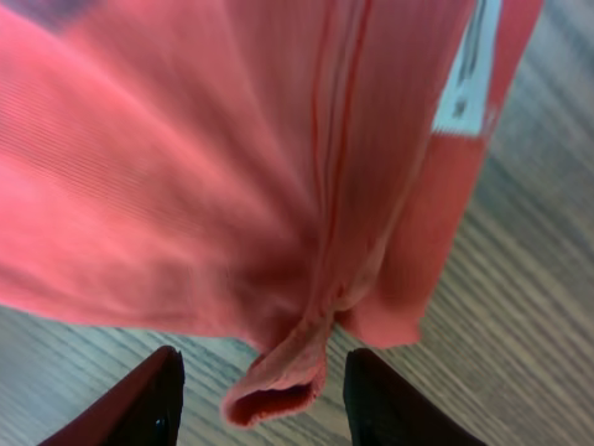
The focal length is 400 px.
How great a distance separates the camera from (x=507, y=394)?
0.15m

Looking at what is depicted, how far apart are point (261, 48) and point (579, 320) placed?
13.0 cm

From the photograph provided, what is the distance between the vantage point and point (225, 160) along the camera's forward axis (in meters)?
0.12

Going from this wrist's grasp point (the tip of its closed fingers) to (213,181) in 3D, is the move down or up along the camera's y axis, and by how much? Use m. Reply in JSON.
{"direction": "up", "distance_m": 0.048}

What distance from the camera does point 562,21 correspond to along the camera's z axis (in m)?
0.11

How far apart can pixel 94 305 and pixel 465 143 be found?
14.1cm

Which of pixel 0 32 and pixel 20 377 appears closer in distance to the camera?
pixel 0 32

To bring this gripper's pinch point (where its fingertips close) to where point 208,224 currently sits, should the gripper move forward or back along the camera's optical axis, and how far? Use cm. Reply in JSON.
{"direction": "forward", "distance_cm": 3.8}

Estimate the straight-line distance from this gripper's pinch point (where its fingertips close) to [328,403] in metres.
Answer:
0.07

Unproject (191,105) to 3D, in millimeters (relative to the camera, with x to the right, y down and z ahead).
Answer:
(-32, -36, 120)

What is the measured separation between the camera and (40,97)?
121 mm

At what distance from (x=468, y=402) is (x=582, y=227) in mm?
71

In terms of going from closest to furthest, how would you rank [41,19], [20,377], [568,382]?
1. [41,19]
2. [568,382]
3. [20,377]

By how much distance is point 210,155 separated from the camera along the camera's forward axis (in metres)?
0.12

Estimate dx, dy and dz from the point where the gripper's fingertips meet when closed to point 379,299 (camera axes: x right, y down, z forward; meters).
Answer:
(0.035, -0.010, 0.039)

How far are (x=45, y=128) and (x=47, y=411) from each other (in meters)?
0.14

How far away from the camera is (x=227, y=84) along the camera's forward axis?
0.12m

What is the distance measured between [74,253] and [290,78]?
9.8cm

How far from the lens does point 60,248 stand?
0.14 meters

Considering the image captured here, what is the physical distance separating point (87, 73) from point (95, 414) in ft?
0.34

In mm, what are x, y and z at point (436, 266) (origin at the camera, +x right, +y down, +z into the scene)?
(44, 14, 131)

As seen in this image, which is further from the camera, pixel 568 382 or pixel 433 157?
pixel 568 382

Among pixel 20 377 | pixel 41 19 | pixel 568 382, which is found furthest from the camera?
pixel 20 377

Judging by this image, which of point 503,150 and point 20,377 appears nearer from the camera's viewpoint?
point 503,150

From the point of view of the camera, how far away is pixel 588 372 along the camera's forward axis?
0.14m

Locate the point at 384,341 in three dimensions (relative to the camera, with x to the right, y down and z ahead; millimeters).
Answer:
(29, 40, 140)

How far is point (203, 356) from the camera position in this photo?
157 mm
